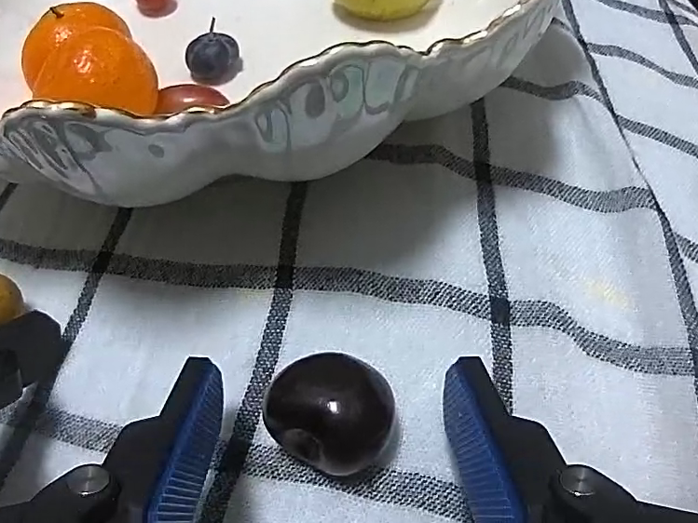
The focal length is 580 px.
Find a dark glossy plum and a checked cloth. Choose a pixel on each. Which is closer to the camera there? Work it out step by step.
Dark glossy plum: pixel (332, 412), depth ≈ 11.3 cm
Checked cloth: pixel (616, 232), depth ≈ 15.5 cm
Comparison: 11.3 < 15.5
Answer: dark glossy plum
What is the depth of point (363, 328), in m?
0.15
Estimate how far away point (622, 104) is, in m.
0.20
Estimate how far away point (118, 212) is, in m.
0.18
